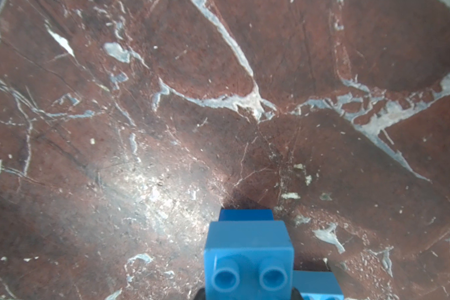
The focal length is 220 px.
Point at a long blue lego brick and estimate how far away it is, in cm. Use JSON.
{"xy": [248, 254], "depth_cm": 7.8}
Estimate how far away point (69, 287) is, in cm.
15.4
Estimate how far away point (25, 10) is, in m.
0.11
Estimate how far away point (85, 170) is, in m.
0.13
